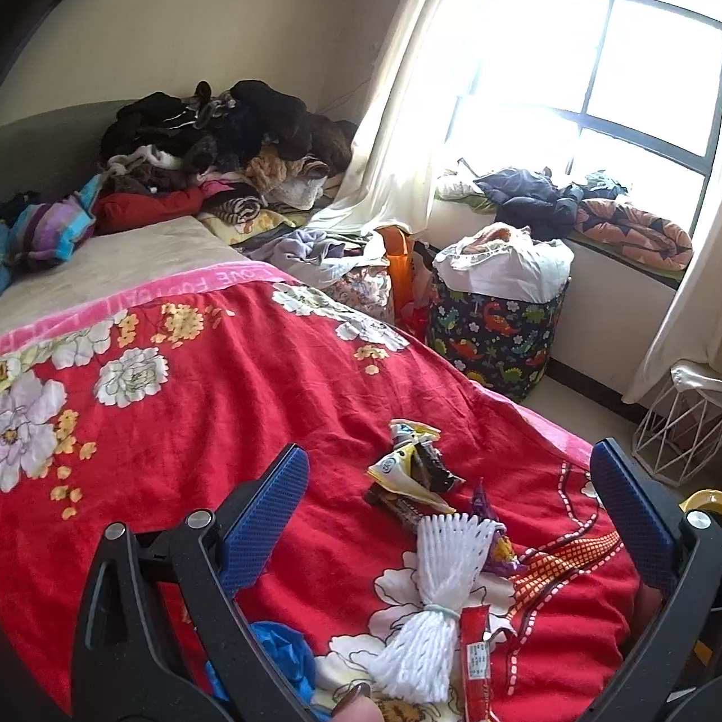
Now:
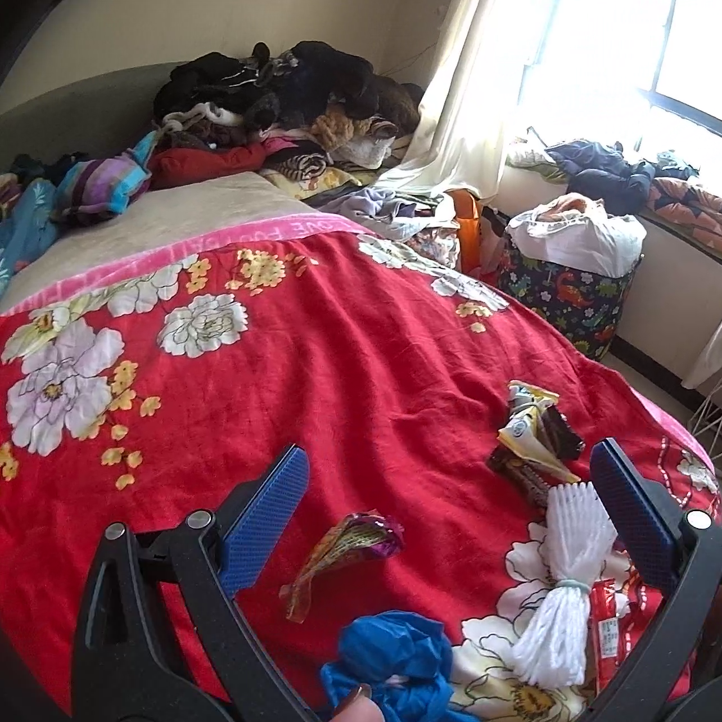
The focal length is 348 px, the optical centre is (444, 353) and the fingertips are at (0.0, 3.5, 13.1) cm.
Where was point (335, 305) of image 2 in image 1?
[241, 355]
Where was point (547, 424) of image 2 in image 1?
[422, 459]
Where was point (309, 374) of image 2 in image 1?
[212, 421]
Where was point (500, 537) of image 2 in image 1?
[372, 564]
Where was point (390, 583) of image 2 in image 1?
[264, 599]
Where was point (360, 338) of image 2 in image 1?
[259, 386]
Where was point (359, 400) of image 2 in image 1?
[250, 444]
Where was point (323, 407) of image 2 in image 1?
[220, 450]
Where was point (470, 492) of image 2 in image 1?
[347, 524]
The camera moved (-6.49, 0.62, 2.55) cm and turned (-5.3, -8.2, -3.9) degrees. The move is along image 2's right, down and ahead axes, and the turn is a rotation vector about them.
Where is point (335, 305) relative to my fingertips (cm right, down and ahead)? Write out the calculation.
Same point in image 1: (241, 355)
Lens distortion: too large to triangulate
Depth ≈ 35.3 cm
Right of the camera ≈ -11.6 cm
Down from the camera ≈ -5.1 cm
Offset = (right, down, depth) - fingertips = (-11.6, -5.1, 35.3) - (0.0, 3.5, 13.1) = (-11.6, -8.6, 22.2) cm
Between the fingers? no
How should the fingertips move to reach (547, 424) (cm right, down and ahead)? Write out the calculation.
Same point in image 1: (422, 459)
Lens distortion: too large to triangulate
Depth ≈ 25.3 cm
Right of the camera ≈ 7.9 cm
Down from the camera ≈ 5.4 cm
Offset = (right, down, depth) - fingertips = (7.9, 5.4, 25.3) - (0.0, 3.5, 13.1) = (7.9, 1.9, 12.2) cm
Between the fingers? no
